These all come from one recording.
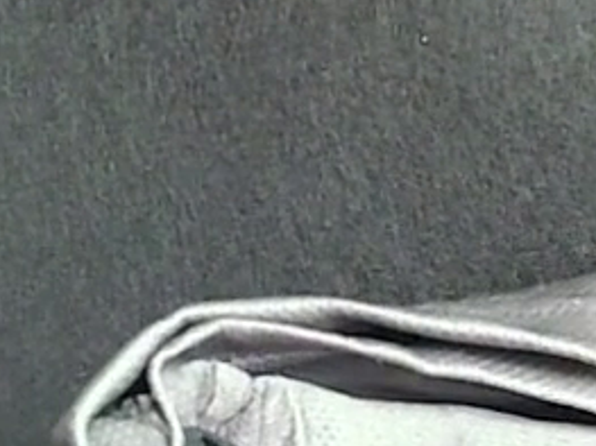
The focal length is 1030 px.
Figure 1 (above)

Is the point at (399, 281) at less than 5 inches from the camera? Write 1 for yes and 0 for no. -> 0
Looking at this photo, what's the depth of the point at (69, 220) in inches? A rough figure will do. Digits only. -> 9
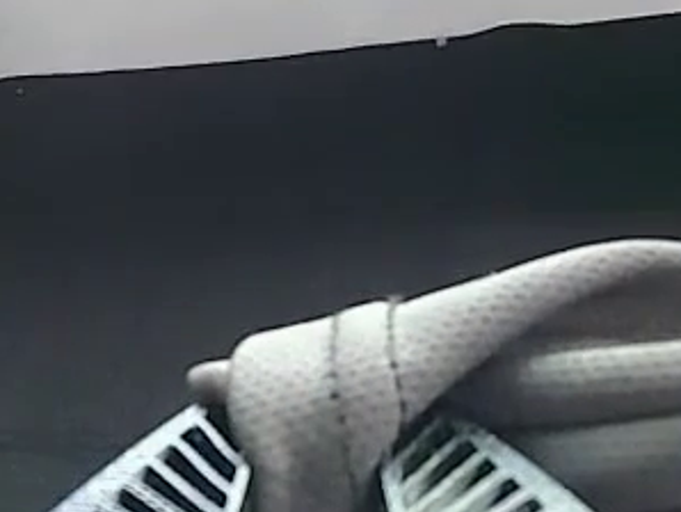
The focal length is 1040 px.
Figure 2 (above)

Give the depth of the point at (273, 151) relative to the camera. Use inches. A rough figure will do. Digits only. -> 28
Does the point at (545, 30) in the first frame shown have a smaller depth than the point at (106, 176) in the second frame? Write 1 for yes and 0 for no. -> 1
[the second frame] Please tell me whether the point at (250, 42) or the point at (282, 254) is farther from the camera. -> point at (250, 42)
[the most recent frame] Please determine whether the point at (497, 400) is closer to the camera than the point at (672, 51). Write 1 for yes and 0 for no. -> 1
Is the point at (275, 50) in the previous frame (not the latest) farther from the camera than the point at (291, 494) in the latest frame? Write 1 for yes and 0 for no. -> 1
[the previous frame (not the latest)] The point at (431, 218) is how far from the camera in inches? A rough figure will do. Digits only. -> 9
